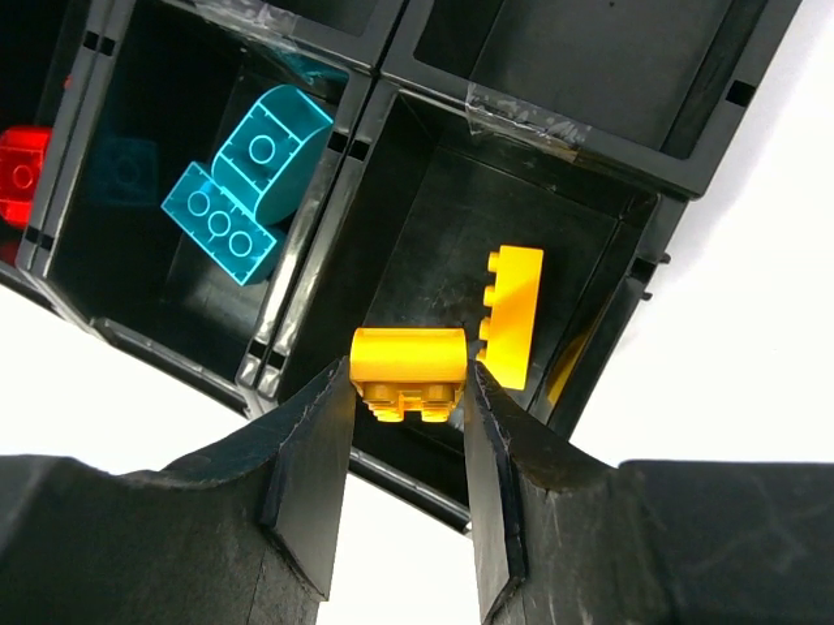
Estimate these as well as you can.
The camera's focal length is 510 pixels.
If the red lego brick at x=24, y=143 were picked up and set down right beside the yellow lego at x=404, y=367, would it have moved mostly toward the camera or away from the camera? toward the camera
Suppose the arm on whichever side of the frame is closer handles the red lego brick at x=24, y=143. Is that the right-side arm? no
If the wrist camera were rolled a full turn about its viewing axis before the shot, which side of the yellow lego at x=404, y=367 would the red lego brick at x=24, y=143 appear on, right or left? left
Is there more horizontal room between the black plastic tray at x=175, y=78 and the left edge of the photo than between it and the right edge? no
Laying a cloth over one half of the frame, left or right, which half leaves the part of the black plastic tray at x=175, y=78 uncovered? right
